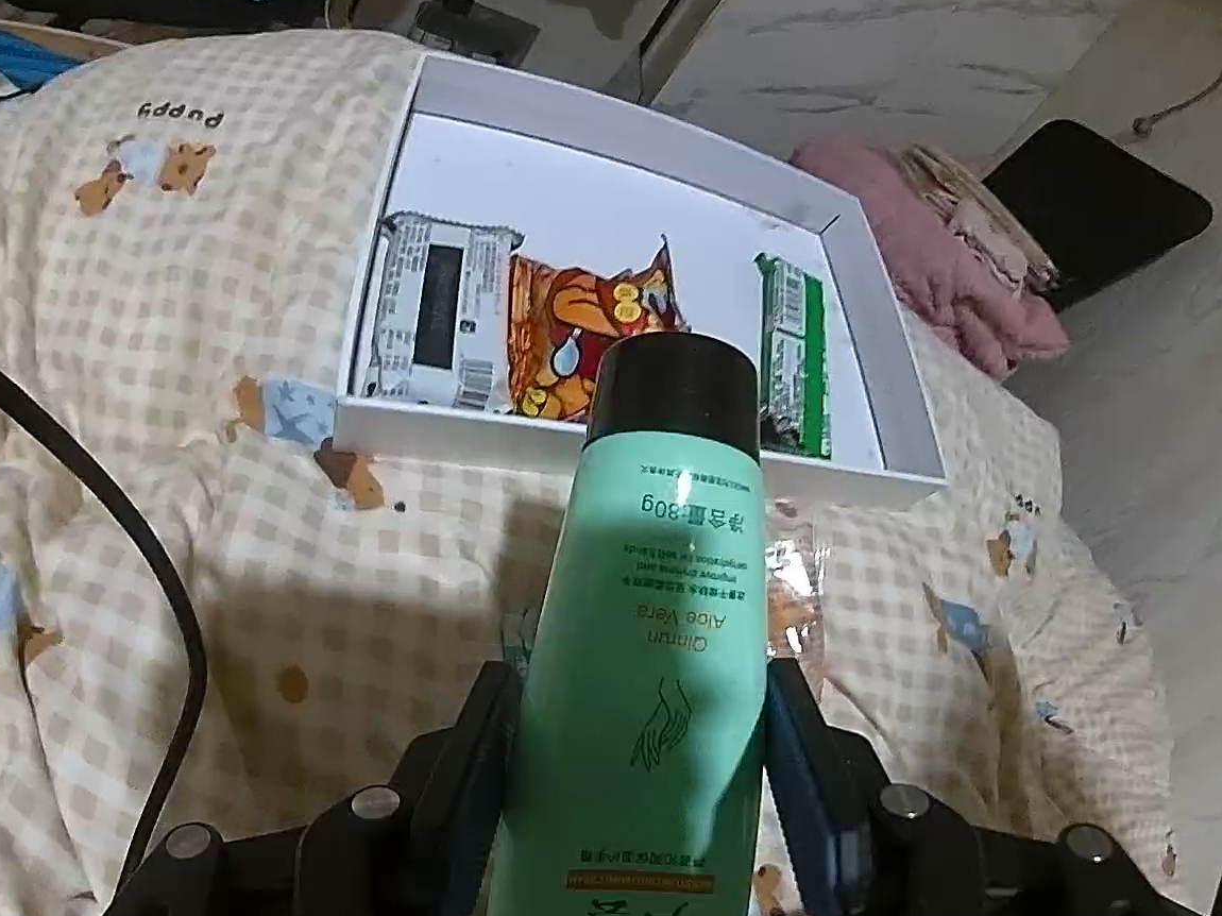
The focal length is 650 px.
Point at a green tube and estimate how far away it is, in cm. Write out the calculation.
Position in the image: (642, 691)
Edges: (524, 701), (757, 726)
Size in the image = sqrt((757 - 524)^2 + (726 - 701)^2) = 234 px
Actual size ≈ 3.7 cm
Distance = focal length * actual size / size in the image = 650 * 3.7 / 234 = 10.3 cm
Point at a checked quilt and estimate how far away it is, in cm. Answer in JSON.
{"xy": [121, 446], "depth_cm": 19.5}
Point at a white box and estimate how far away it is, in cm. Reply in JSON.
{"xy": [654, 190], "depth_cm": 31.7}
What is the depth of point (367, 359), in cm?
19.9
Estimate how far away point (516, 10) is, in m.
1.305
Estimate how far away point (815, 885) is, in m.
0.073
